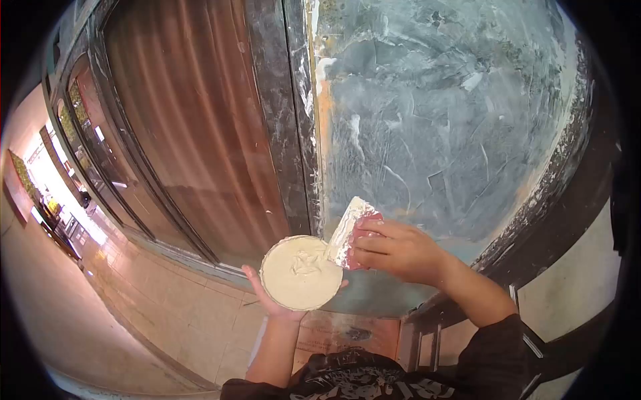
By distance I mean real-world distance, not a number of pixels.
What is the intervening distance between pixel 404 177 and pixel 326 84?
24.7 centimetres

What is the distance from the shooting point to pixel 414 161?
1.218 ft

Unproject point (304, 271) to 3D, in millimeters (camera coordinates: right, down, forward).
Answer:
(-16, 126, 366)

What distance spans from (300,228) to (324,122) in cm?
37.6

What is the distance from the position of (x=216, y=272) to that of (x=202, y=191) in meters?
0.703

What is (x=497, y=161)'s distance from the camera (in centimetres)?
29.8

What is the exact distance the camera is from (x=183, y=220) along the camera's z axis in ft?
2.842

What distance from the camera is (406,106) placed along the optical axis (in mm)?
296

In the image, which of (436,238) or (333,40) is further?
(436,238)

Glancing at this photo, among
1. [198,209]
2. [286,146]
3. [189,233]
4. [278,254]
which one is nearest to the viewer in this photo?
[278,254]

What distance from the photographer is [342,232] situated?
1.165 ft

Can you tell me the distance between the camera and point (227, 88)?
0.591 metres

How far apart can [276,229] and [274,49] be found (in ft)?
3.219

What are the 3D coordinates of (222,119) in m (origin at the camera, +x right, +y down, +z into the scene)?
(-0.342, -0.323, 0.683)

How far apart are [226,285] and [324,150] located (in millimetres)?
1487

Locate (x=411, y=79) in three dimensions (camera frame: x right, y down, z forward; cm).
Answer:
(15.9, -19.9, 25.8)

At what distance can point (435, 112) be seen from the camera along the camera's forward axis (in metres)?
0.284

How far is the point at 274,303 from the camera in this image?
1.087 feet

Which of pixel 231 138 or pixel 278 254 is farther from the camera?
pixel 231 138

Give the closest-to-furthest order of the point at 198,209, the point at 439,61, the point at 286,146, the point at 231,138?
the point at 439,61 < the point at 286,146 < the point at 231,138 < the point at 198,209

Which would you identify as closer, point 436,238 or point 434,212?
point 434,212

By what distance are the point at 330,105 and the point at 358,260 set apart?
263 millimetres

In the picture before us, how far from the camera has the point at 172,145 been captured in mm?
800
